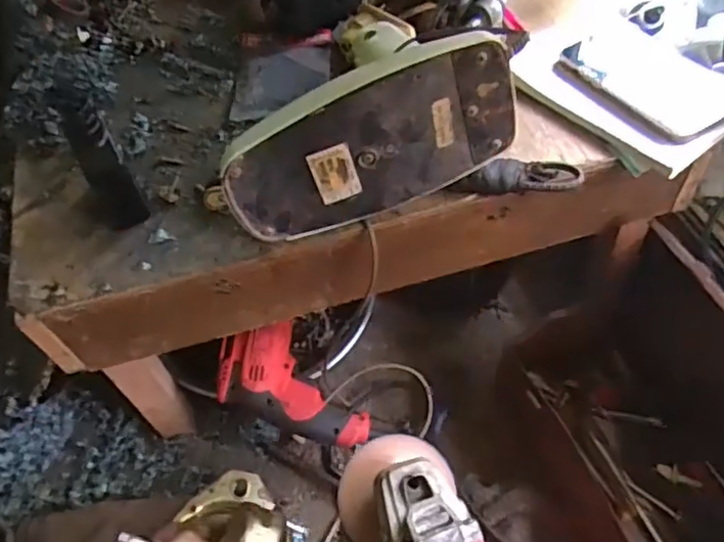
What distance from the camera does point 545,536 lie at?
0.690 meters

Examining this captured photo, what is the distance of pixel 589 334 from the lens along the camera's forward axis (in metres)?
0.741

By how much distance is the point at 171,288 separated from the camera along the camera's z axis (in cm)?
55.2

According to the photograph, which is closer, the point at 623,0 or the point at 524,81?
the point at 524,81

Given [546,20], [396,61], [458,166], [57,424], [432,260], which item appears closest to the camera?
[396,61]

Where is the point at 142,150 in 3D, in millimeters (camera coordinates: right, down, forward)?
(-214, -117, 622)

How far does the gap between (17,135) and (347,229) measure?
357 mm

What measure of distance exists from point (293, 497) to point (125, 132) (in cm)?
44.1

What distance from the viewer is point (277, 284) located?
0.570m

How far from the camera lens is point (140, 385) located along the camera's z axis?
2.267 feet

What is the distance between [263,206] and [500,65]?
212 millimetres

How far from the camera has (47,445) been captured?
0.776 meters

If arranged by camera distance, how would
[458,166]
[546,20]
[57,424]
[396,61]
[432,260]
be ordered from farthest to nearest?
[57,424]
[546,20]
[432,260]
[458,166]
[396,61]

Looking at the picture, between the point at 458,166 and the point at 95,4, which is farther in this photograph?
the point at 95,4

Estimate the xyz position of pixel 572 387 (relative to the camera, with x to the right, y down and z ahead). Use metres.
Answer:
(0.245, 0.136, 0.738)

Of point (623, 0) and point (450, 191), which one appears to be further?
point (623, 0)

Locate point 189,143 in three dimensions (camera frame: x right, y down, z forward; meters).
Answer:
(-0.167, -0.123, 0.619)

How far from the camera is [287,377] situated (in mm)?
705

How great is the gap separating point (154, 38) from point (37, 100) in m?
0.155

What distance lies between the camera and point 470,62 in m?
0.466

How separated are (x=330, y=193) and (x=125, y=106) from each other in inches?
11.45

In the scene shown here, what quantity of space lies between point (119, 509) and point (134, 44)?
524mm

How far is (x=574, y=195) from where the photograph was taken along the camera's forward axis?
59.8cm
